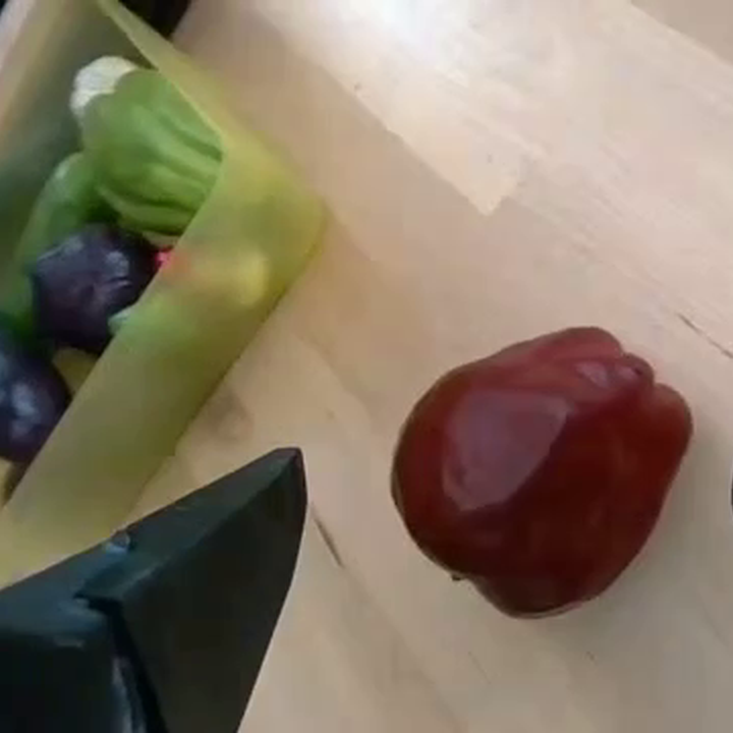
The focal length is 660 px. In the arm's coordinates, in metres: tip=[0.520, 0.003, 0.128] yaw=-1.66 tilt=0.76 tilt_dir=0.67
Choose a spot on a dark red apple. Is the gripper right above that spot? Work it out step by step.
Dark red apple: at (542, 469)
Spot straight below the gripper: (670, 481)
Error right in the picture: about -0.023 m
Error up in the picture: about 0.003 m
Picture right, in the arm's axes = (cos(yaw), sin(yaw)) = (cos(-1.66), sin(-1.66)) = (-0.089, -0.996)
Picture up, in the arm's axes = (-sin(yaw), cos(yaw)) = (0.996, -0.089)
Move = error right * picture right + error up * picture up = -0.023 * (-0.089, -0.996) + 0.003 * (0.996, -0.089) = (0.005, 0.023) m
New position = tip + move = (0.520, 0.003) + (0.005, 0.023) = (0.525, 0.026) m
Distance to move = sqrt(0.005^2 + 0.023^2) = 0.024 m
Lined up (within 0.02 m)? 0.024 >= 0.02, so no
